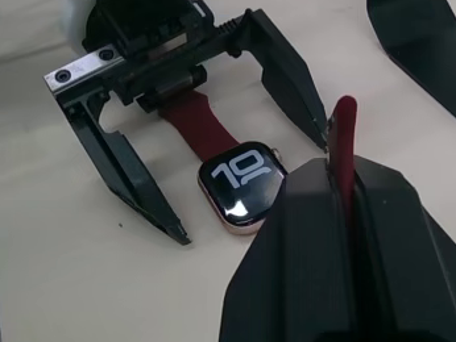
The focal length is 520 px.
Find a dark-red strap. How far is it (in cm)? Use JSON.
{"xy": [190, 112], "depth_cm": 27.0}
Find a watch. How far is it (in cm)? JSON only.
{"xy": [243, 174], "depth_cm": 22.2}
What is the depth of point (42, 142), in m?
0.27
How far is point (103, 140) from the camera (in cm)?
21.3
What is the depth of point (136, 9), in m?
0.22
